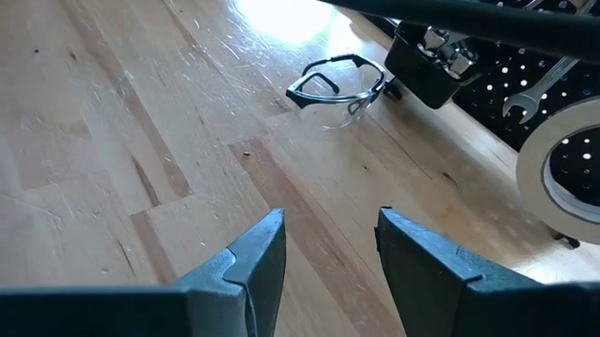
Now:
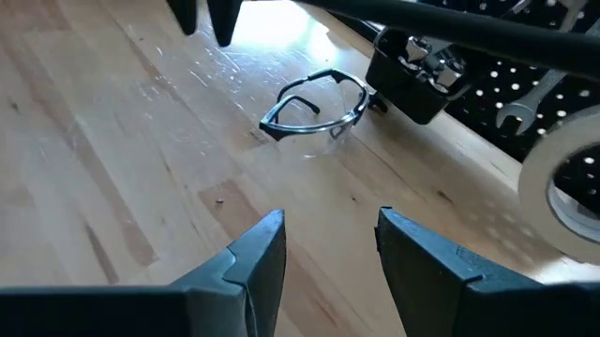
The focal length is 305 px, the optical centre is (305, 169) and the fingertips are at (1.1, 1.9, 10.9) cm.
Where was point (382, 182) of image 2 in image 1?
[393, 158]
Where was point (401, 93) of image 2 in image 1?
[417, 79]
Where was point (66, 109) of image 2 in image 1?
[116, 63]
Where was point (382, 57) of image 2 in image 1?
[402, 43]
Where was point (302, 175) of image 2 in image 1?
[321, 143]
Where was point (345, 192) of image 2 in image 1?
[358, 161]
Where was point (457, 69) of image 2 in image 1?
[471, 58]
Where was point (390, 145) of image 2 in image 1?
[402, 127]
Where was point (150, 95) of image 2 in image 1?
[188, 59]
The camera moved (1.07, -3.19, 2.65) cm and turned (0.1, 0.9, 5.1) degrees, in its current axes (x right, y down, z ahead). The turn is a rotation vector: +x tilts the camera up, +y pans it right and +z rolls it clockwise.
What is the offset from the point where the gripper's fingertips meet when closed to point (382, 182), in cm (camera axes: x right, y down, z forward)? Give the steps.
In image 1: (393, 158)
Lens distortion: small
With the camera's turn undone = (393, 158) rotated by (-0.1, -0.9, -5.1) degrees = (387, 151)
Disparity in y = 151 - 182 = -31 px
Pixels from centre = 151 - 169 = -18 px
Depth = (focal length · move down - pixels from centre · move ahead) / disparity = (305 · (-3.19) - (-18) · 2.65) / (-31) = (-972.95 - (-47.7)) / (-31) = -925.25 / (-31) = 29.8 cm
Right of the camera = (x - centre x) · depth / focal length = (382 - 305) · 29.8 / 305 = 7.5 cm
Down from the camera = (y - centre y) · depth / focal length = (182 - 169) · 29.8 / 305 = 1.3 cm
From the fingertips = (right, down, depth) - fingertips = (7.5, 1.3, 29.8) - (1.1, 1.9, 10.9) = (6.4, -0.6, 18.9) cm
Is that point where the fingertips would close? no
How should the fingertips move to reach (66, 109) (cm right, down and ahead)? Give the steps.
In image 1: (116, 63)
Lens distortion: small
With the camera's turn undone = (116, 63) rotated by (-0.1, -0.9, -5.1) degrees = (101, 80)
Disparity in x = 101 - 66 = 35 px
Pixels from centre = 101 - 305 = -204 px
Depth = (focal length · move right - pixels from centre · move ahead) / disparity = (305 · 1.07 - (-204) · 2.65) / 35 = (326.35 - (-540.6)) / 35 = 866.95 / 35 = 24.8 cm
Right of the camera ≈ -19.7 cm
Down from the camera ≈ -5.0 cm
From the fingertips = (right, down, depth) - fingertips = (-19.7, -5.0, 24.8) - (1.1, 1.9, 10.9) = (-20.8, -6.9, 13.9) cm
Is that point where the fingertips would close? no
